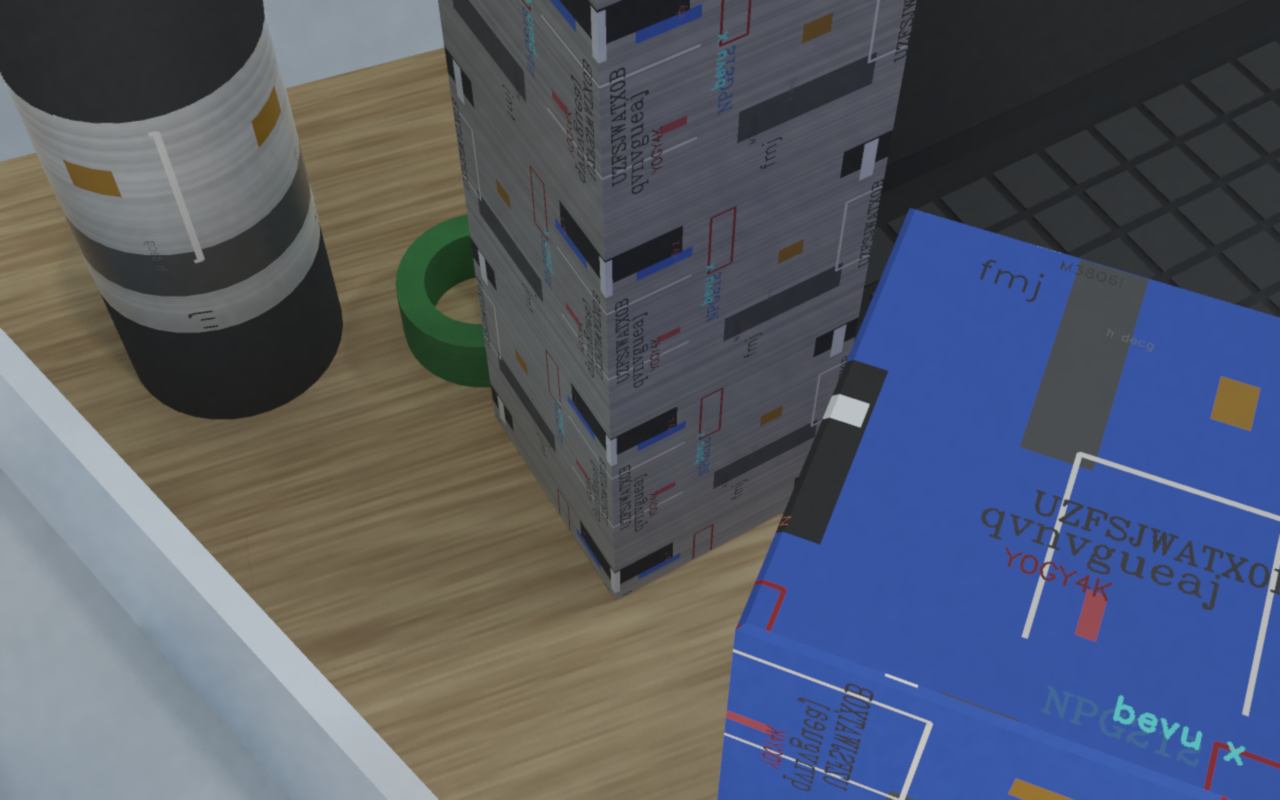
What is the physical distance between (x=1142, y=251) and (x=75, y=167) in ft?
0.943

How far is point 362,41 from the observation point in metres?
1.490

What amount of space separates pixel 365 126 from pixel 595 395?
19.8cm

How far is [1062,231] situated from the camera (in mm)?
460

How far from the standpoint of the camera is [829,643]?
6.31 inches

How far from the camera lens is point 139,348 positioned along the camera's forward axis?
1.379 ft

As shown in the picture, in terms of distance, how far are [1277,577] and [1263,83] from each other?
0.371 meters

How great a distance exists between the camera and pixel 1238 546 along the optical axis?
0.546 feet

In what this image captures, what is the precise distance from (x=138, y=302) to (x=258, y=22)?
0.273 feet

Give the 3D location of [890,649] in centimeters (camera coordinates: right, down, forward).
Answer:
(2.5, 2.5, 16.0)

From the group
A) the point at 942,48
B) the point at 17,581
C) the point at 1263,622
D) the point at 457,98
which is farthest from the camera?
the point at 942,48

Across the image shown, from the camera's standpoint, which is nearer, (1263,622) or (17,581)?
(1263,622)

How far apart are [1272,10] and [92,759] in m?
0.415

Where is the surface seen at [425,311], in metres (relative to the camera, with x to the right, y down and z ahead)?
(-0.059, -0.024, 0.436)

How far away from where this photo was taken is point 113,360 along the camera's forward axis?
0.450m

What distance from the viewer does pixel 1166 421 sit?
0.175 metres

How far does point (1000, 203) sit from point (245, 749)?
0.847ft

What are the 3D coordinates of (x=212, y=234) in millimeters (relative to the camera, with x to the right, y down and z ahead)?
(-101, -39, 379)

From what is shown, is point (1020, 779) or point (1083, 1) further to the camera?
point (1083, 1)

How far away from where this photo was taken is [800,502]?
169 millimetres

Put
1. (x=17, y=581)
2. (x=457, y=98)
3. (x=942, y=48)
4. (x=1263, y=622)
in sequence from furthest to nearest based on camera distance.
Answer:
(x=942, y=48) > (x=17, y=581) > (x=457, y=98) > (x=1263, y=622)

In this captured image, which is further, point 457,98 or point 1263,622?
point 457,98

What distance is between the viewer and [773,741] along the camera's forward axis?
180 millimetres
